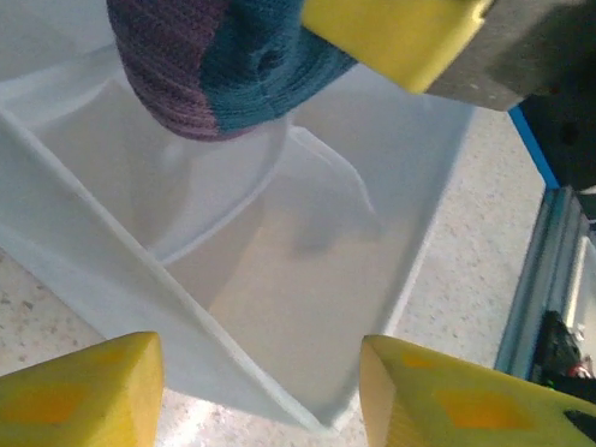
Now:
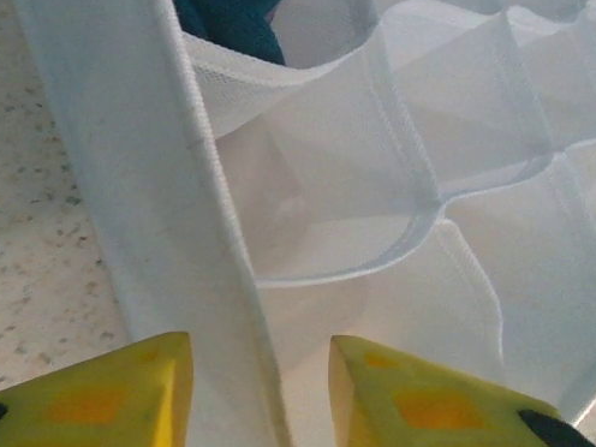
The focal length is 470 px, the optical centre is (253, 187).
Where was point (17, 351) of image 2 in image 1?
[2, 302]
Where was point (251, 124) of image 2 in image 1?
hidden
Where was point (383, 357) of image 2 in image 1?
on the gripper
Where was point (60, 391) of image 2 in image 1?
on the gripper
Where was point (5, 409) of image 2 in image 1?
on the gripper
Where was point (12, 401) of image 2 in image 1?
on the gripper
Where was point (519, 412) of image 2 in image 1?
on the gripper
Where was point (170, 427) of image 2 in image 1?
on the gripper
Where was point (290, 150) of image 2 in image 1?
hidden
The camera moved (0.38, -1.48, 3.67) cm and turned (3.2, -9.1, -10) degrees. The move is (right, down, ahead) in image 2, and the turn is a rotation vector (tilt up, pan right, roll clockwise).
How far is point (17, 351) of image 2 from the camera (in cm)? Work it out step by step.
Same point in image 1: (2, 302)
Lens distortion: small
Without the rotation = (2, 302) rotated by (-3.2, 9.1, 10) degrees = (72, 284)
Shift in y = 284 - 351 = -67 px
Pixels from centre = 284 - 187 = 97 px
Depth = (focal length * move down - pixels from centre * move ahead) / shift = (470 * (-1.48) - 97 * 3.67) / (-67) = (-695.6 - 355.99) / (-67) = -1051.59 / (-67) = 15.7 cm
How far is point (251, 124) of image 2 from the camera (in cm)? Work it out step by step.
Same point in image 1: hidden, so can't triangulate
Depth: about 21.8 cm
